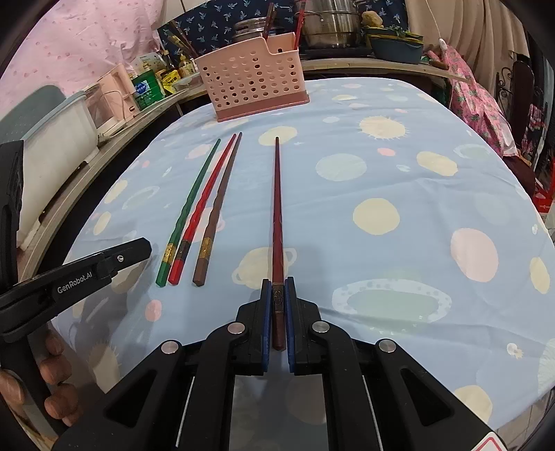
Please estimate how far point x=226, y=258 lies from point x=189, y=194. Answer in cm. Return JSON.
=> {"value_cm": 10.9}
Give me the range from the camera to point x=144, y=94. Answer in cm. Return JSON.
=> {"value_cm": 60.8}
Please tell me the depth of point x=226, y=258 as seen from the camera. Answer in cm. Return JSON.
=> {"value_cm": 15.6}
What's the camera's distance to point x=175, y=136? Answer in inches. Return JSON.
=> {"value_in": 15.7}
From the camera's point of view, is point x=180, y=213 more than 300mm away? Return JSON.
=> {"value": false}
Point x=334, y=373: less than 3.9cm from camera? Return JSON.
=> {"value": false}
